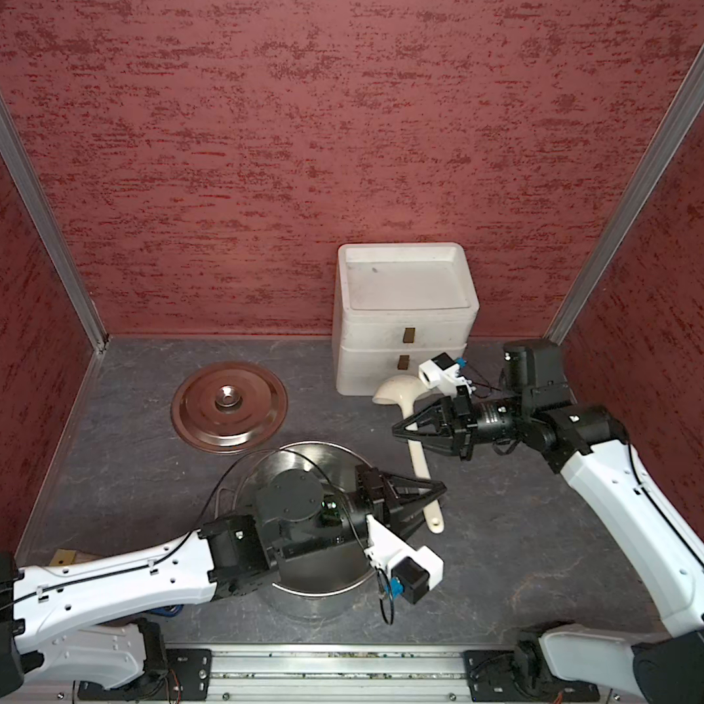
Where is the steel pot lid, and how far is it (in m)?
(223, 408), 1.080 m
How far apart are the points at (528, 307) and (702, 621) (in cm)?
91.6
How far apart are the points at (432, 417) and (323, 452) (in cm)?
16.5
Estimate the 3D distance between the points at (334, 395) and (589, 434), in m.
0.656
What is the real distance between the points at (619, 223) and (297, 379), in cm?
76.1
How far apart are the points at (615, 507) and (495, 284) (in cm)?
77.4
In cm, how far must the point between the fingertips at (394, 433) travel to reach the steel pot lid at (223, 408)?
53.1
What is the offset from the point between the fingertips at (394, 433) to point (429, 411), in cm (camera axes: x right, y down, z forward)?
4.5, -3.0, -1.1
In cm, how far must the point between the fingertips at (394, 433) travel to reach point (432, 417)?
6.0
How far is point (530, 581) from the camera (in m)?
0.859
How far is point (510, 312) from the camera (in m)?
1.207
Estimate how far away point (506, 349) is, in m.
0.604
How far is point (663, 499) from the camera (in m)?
0.468
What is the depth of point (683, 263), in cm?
85.6
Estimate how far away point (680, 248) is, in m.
0.860
